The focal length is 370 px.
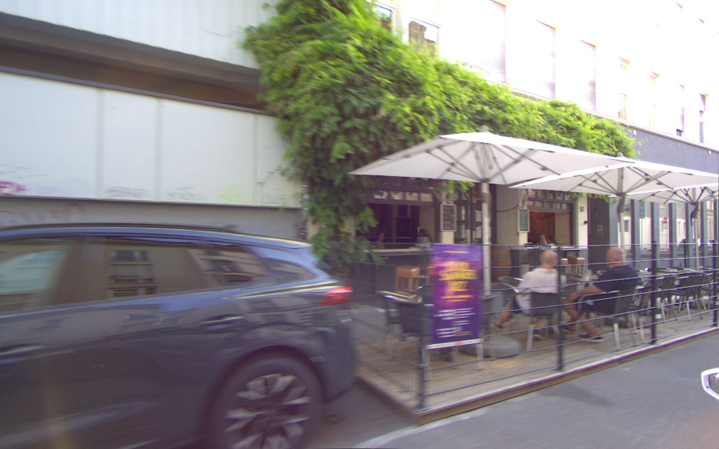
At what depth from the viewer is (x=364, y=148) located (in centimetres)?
596

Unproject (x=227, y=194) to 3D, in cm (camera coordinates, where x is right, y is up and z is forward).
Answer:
(-229, 54, 624)

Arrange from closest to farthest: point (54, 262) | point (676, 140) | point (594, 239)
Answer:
point (54, 262), point (594, 239), point (676, 140)

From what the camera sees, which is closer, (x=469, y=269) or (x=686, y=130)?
(x=469, y=269)

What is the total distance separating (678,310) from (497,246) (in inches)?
156

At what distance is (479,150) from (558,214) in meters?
8.30

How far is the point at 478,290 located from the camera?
871 centimetres

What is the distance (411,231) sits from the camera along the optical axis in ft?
55.5

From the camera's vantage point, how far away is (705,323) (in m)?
5.78

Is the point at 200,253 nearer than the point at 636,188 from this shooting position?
Yes

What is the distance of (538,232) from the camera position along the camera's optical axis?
440 inches

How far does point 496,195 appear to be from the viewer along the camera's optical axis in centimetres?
1072

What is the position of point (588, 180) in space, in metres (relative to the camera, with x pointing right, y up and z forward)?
(4.24, 0.85, 6.92)

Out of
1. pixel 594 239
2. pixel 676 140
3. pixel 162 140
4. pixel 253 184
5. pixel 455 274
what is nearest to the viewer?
pixel 455 274

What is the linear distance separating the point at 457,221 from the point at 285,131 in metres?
5.42

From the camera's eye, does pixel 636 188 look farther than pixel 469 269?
Yes

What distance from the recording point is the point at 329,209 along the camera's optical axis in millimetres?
7054

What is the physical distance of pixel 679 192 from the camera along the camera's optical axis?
8.87 m

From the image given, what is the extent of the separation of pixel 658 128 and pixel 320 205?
14.4 metres

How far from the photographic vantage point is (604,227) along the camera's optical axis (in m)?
12.4

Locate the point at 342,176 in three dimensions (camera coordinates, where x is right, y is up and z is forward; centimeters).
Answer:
(-38, 96, 722)

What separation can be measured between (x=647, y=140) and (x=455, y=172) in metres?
12.8

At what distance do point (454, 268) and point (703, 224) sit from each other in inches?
748
